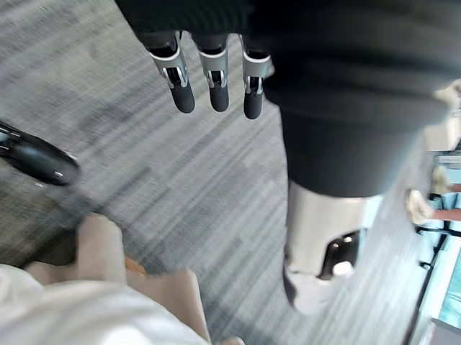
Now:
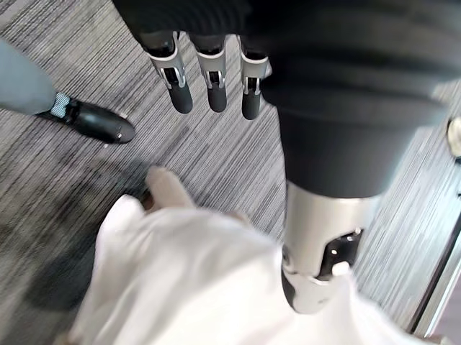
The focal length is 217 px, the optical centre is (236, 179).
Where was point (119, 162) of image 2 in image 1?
[60, 197]
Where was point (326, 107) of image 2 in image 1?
on the gripper
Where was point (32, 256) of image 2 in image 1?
out of view
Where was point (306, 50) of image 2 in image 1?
on the gripper
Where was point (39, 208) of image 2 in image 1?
out of view
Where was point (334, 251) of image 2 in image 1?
on the gripper
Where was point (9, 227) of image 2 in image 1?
out of view
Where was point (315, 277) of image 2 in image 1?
on the gripper
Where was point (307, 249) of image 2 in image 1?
on the gripper
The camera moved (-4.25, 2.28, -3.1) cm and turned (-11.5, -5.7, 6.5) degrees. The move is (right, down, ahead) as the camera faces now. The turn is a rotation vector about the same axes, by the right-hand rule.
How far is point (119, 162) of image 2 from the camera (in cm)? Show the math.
In image 1: (60, 197)
Lens distortion: small
With the camera's turn undone = (60, 197) rotated by (11.5, 5.7, -6.5) degrees = (94, 171)
Parallax in x = 94 - 119 = -25 px
Pixels from centre = 94 - 236 = -142 px
Depth = (focal length × move right - pixels from centre × move ahead) / parallax = (217 × (-4.25) - (-142) × (-3.1)) / (-25) = (-922.25 - 440.2) / (-25) = -1362.45 / (-25) = 54.5 cm
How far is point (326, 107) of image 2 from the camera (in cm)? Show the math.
In image 1: it moves with the camera, so can't triangulate
Estimated depth ≈ 5.0 cm
